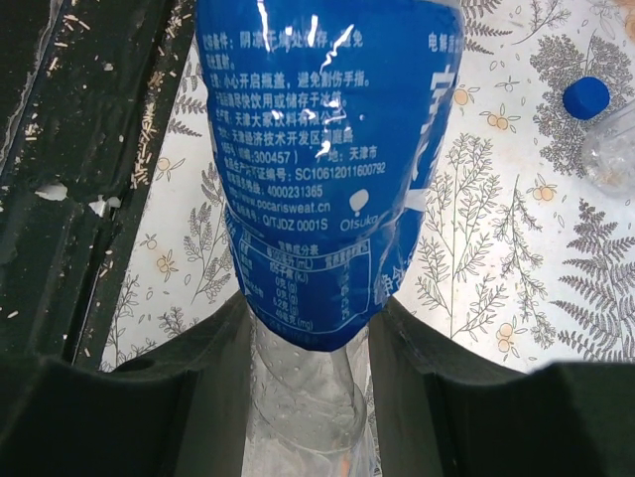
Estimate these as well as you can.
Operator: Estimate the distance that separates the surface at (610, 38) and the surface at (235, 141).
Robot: 39.0 cm
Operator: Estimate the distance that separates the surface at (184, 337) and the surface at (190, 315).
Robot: 14.6 cm
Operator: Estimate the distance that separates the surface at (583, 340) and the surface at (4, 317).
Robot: 36.5 cm
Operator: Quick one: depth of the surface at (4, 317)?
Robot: 22.1 cm
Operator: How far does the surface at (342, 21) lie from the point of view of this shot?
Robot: 5.8 cm
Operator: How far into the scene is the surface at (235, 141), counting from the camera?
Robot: 6.7 cm
